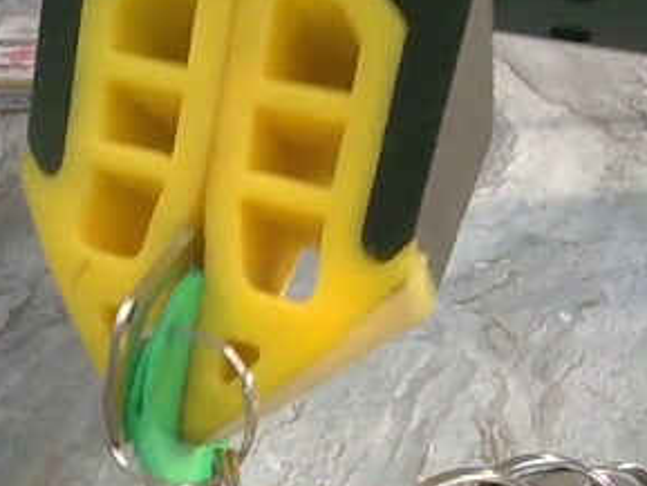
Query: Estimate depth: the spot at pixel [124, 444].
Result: 10.8 centimetres
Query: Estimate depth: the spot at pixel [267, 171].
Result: 10.4 centimetres
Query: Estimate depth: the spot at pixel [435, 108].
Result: 9.4 centimetres
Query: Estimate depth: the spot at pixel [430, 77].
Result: 9.4 centimetres
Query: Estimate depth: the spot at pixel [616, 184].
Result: 43.7 centimetres
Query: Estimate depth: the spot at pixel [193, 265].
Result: 10.6 centimetres
